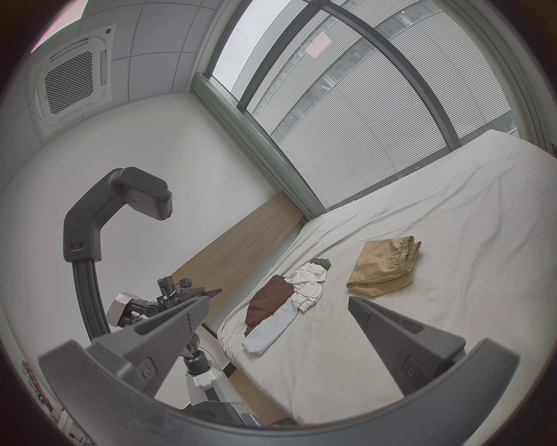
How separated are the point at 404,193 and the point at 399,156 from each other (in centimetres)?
48.3

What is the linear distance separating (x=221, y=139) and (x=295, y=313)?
1.856 m

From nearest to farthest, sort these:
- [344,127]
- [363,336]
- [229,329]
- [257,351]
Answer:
[363,336], [257,351], [229,329], [344,127]

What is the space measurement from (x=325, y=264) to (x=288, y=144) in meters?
1.329

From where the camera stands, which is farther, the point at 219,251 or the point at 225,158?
the point at 225,158

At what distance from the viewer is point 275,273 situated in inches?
43.31

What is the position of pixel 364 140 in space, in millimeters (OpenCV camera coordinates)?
(739, -701, 1070)

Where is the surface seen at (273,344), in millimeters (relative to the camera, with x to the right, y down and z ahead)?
(-17, 485, 504)

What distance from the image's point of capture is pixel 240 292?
1106 mm

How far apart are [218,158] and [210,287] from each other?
4.131 feet

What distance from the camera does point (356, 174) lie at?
1.255 metres

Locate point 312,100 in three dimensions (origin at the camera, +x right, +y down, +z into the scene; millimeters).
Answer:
(318, -1129, 1123)

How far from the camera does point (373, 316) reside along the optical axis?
2.52 inches

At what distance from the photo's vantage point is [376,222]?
739 millimetres

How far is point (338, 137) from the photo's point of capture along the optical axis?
1189mm

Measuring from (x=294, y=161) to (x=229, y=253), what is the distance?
1.167 m

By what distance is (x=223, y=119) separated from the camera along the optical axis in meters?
1.522

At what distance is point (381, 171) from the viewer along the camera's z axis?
3.638ft

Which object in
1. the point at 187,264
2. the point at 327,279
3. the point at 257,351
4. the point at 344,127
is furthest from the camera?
the point at 344,127

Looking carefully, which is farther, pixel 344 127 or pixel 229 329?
pixel 344 127

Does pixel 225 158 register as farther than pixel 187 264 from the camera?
Yes

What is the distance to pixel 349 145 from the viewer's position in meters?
1.167

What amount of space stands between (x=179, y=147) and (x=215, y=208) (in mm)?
778
